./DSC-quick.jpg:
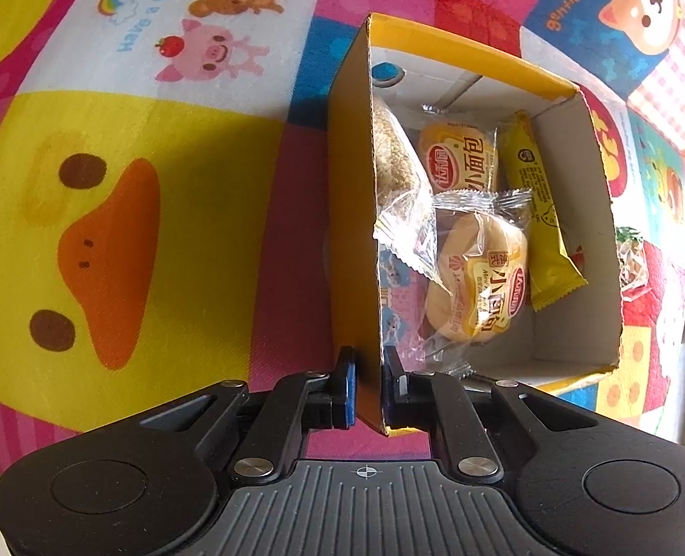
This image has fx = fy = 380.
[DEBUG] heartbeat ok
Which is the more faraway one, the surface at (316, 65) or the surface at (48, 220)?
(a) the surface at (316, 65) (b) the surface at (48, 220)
a

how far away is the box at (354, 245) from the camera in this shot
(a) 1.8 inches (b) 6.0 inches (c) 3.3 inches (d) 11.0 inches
b

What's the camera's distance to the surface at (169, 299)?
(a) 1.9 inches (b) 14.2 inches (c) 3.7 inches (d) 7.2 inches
d

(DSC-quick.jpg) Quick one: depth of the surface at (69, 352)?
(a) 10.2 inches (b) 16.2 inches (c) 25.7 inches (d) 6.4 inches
d

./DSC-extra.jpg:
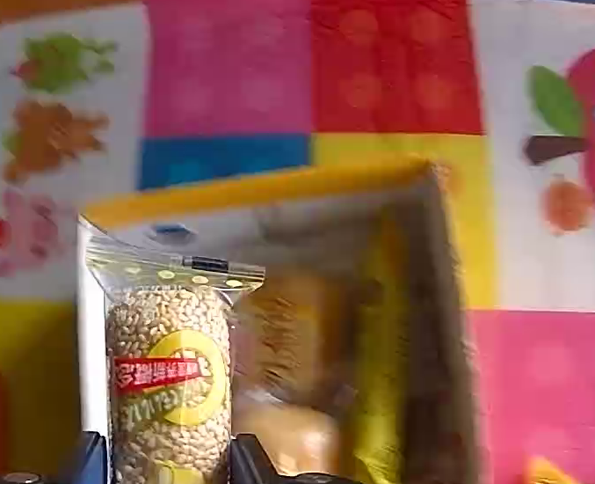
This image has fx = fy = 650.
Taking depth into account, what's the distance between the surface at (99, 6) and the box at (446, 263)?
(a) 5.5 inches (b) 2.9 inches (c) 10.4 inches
c

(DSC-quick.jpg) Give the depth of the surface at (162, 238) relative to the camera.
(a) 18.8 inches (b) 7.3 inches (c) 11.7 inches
b

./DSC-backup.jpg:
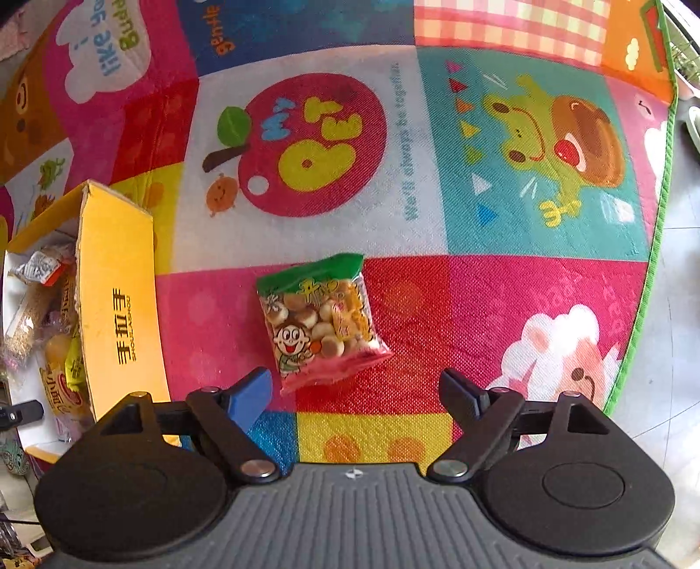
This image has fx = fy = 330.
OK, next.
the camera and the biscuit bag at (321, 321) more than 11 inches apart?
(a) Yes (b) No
b

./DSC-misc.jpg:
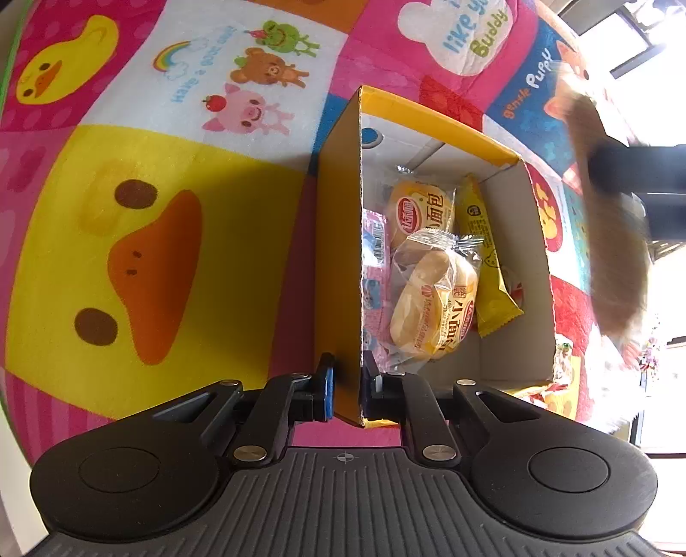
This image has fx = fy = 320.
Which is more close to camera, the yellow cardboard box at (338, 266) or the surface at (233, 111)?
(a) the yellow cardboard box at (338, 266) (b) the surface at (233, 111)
a

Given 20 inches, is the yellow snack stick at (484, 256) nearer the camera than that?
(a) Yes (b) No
a

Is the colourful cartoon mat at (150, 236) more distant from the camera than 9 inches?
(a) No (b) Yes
a

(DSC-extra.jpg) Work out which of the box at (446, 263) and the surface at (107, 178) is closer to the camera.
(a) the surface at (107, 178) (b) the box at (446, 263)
b

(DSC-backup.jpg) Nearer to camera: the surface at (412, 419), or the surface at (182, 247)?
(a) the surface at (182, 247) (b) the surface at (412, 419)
b

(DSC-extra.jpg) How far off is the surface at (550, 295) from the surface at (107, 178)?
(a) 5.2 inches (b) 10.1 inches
b

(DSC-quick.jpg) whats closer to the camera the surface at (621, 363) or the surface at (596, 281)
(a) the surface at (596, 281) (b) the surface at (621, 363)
a

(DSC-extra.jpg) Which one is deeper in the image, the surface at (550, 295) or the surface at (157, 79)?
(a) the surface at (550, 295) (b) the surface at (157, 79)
b

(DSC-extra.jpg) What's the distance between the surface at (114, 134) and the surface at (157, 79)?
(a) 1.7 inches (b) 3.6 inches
a

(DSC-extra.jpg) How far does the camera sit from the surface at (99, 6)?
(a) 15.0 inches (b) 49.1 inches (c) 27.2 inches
a

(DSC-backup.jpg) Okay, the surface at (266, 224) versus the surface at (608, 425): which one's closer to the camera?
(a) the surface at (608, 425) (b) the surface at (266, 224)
a

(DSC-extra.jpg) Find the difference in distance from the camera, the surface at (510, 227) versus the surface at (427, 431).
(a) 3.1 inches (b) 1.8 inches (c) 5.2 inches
a

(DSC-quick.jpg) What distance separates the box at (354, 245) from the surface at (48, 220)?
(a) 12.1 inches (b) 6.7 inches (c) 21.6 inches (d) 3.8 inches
b

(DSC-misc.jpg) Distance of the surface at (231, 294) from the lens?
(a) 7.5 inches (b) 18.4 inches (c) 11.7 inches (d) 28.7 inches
a

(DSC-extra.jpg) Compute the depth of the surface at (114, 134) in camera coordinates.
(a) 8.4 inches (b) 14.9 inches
b

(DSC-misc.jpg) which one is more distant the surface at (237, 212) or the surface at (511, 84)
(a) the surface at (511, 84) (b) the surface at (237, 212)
a

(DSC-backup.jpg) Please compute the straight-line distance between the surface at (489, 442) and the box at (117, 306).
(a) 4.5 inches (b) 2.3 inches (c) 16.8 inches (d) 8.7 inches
d

